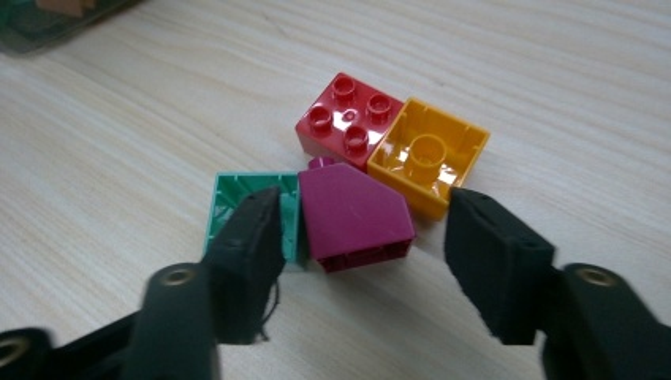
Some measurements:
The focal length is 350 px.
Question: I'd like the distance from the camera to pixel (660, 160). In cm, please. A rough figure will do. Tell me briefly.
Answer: From where the picture was taken, pixel (660, 160) is about 13 centimetres away.

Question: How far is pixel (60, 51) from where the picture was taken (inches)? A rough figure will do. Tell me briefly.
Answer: The camera sees pixel (60, 51) at a depth of 7 inches.

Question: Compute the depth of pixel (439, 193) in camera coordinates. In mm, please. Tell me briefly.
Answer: Pixel (439, 193) lies at roughly 121 millimetres from the camera.

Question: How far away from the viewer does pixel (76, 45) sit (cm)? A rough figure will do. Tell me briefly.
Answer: The camera sees pixel (76, 45) at a depth of 19 centimetres.

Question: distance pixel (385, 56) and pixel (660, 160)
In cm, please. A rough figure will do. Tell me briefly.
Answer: distance from pixel (385, 56) to pixel (660, 160) is roughly 12 centimetres

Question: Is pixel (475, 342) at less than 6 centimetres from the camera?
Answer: no

